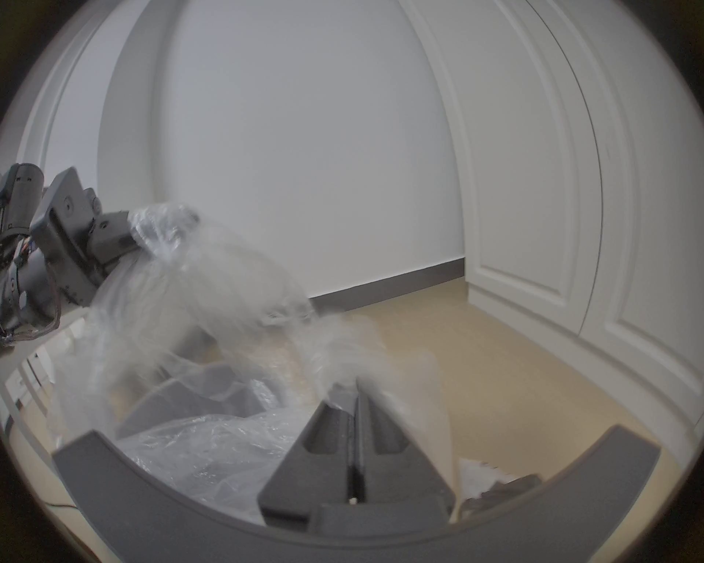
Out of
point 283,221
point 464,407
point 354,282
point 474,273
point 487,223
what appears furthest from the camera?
point 354,282

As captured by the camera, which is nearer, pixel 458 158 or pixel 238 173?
pixel 458 158

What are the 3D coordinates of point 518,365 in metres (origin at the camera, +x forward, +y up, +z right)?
(0.326, -0.192, 0.384)

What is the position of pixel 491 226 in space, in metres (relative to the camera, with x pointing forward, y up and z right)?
(0.431, 0.148, 0.379)

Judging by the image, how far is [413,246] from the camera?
29.45 inches

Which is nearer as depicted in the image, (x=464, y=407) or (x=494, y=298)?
(x=464, y=407)

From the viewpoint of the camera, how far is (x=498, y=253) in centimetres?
43.3

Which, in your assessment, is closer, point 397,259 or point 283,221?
point 283,221

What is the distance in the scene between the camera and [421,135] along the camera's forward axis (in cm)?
61.7

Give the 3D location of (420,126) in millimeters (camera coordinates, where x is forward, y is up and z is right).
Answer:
(604, 620, 275)

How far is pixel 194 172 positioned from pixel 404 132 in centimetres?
80.4

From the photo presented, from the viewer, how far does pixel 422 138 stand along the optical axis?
0.621 metres

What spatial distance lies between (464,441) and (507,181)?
0.543 m

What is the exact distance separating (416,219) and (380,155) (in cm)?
27.8

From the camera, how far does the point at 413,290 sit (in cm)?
80.0

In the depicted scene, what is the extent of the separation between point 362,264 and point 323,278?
0.158 metres

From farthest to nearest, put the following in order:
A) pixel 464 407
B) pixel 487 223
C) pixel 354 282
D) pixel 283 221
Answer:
pixel 354 282
pixel 283 221
pixel 487 223
pixel 464 407

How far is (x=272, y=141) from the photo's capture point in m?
0.541

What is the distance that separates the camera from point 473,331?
0.481 m

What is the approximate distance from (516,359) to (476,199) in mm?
433

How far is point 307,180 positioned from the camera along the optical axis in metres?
0.606

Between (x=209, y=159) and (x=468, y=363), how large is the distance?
101.5 cm

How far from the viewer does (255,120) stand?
0.502m
